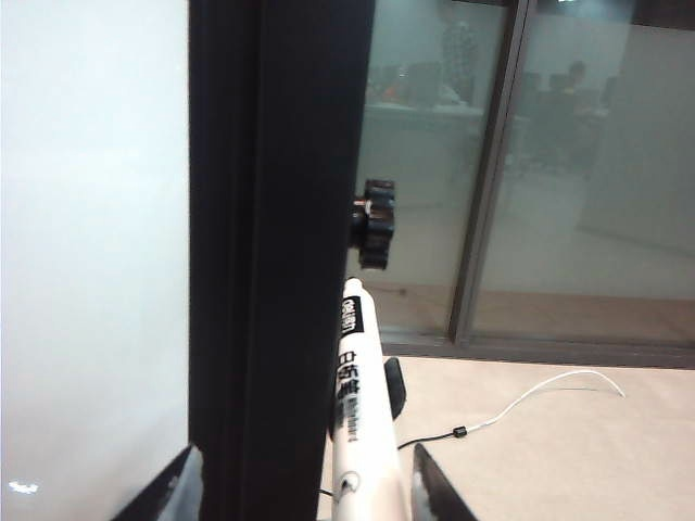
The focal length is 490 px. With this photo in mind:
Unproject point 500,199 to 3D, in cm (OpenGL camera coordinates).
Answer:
(42.8, 17.5, -144.6)

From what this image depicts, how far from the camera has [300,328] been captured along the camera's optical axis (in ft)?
0.35

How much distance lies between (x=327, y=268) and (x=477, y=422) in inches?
60.50

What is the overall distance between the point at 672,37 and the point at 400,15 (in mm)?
731

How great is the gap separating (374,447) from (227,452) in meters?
0.04

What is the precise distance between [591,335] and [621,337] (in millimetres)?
109

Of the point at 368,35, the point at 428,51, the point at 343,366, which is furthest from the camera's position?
the point at 428,51

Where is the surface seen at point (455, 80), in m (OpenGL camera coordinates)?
(0.266, 0.466, -1.296)

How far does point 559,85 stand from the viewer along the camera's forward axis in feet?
4.35

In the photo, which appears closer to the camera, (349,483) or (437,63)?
(349,483)

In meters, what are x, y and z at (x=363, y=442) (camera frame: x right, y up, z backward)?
(0.002, -0.040, -0.108)

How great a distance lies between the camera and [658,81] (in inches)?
52.92

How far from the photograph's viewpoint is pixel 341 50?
0.09 m

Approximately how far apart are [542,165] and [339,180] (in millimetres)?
1447

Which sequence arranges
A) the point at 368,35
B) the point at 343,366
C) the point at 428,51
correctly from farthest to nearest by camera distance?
1. the point at 428,51
2. the point at 343,366
3. the point at 368,35

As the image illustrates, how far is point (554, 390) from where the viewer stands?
5.628 feet

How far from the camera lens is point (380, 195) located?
109mm

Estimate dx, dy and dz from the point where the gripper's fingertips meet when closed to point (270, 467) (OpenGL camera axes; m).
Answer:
(-0.011, -0.013, -0.023)

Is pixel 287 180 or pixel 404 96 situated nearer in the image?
pixel 287 180

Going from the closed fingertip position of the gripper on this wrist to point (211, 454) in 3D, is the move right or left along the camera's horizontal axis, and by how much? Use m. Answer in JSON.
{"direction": "left", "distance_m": 0.027}

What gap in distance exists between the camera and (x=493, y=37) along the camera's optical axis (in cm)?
125.9

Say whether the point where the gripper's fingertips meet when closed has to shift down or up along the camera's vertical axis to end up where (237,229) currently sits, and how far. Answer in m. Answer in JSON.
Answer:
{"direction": "up", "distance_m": 0.043}

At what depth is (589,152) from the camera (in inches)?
55.52

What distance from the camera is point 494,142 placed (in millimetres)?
1335

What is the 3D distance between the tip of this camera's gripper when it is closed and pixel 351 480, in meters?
0.01

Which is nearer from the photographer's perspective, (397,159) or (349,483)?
(349,483)

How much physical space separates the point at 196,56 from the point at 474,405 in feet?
5.33
